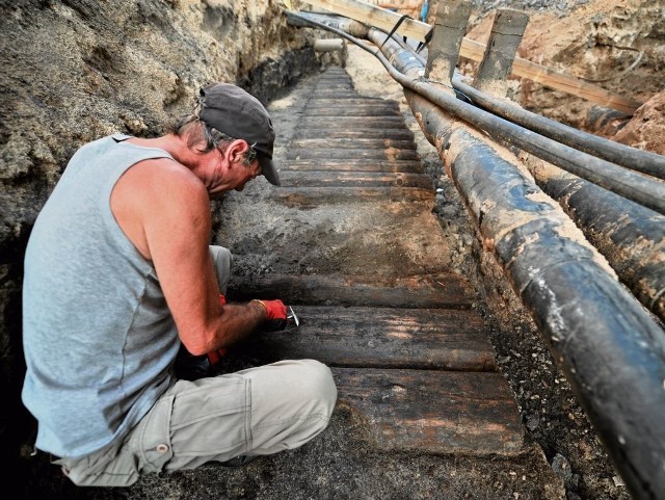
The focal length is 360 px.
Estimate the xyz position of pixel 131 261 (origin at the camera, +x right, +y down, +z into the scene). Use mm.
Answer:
(-727, 41, 1302)

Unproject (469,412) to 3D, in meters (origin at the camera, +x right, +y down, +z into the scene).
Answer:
(0.66, 0.78, 1.73)

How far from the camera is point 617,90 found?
5.80m

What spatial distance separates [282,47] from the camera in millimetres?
7316

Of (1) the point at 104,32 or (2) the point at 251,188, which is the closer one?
(1) the point at 104,32

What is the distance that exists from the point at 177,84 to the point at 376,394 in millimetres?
2884

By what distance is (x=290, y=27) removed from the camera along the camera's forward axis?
7969 millimetres

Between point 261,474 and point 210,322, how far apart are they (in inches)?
28.8

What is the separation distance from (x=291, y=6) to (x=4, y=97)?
839 centimetres

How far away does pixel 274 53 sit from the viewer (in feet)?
22.2

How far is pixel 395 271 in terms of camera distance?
2.79 metres

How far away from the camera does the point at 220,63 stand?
13.5 ft

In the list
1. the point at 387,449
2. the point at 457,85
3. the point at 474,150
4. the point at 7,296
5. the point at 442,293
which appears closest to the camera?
the point at 7,296

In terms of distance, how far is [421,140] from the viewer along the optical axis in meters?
5.33

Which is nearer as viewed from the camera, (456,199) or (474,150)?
(474,150)

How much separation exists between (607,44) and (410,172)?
4.75 m

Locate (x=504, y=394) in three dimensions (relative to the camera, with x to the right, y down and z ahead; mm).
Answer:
(859, 722, 1800)

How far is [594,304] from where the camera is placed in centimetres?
91

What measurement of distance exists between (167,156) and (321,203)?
2.30 metres

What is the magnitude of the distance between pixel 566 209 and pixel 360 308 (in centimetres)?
129

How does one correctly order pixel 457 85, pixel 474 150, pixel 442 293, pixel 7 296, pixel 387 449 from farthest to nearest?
pixel 457 85, pixel 442 293, pixel 474 150, pixel 387 449, pixel 7 296

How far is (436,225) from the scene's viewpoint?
128 inches

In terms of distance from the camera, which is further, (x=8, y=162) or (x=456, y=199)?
(x=456, y=199)
